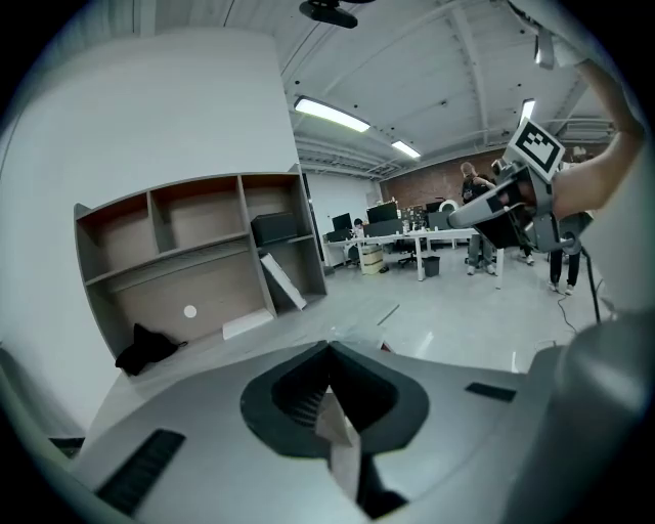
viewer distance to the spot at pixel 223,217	56 cm
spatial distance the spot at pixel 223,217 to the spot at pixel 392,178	637 cm
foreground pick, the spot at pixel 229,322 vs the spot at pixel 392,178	the spot at pixel 229,322
